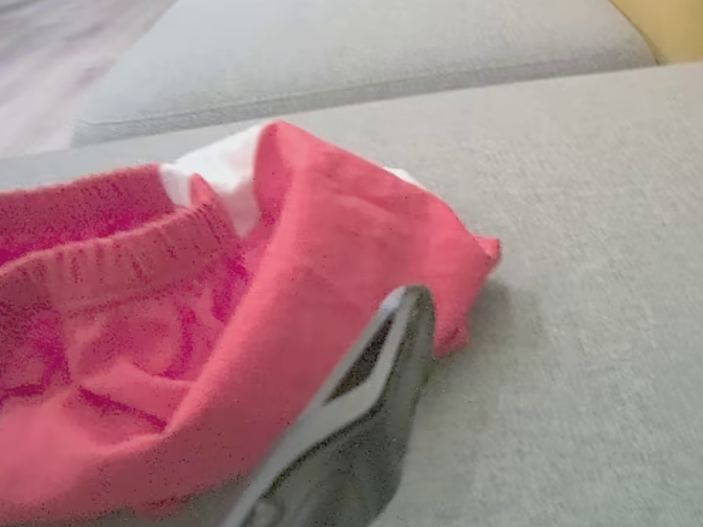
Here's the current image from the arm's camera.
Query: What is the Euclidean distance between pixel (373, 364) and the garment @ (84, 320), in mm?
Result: 135 millimetres
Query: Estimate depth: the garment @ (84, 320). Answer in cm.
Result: 21.3 centimetres
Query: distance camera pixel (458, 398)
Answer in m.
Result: 0.228 metres
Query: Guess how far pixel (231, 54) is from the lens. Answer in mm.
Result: 724 millimetres
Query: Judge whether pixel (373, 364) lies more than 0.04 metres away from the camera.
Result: yes
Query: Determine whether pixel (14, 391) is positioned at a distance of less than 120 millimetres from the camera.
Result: no
